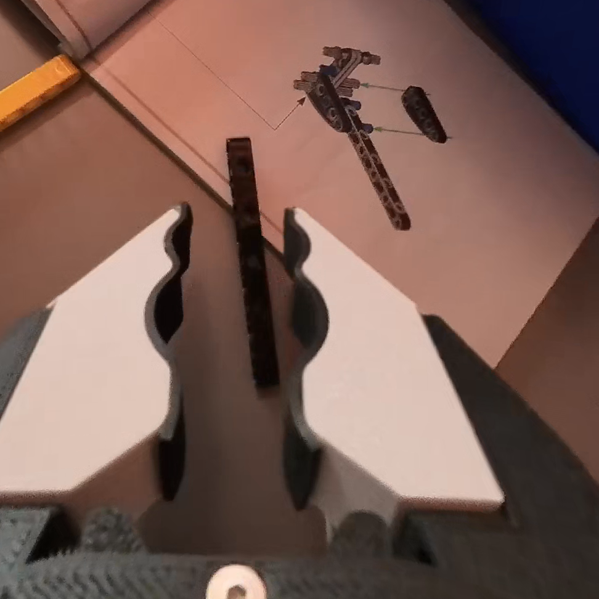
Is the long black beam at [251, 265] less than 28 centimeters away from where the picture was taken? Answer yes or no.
yes

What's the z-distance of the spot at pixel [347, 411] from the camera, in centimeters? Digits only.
7.8

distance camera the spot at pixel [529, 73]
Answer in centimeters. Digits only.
21.6

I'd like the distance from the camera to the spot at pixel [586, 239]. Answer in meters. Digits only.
0.223

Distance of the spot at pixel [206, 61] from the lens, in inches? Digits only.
6.7

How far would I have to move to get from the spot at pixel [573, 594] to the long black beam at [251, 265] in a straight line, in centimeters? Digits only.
12.7

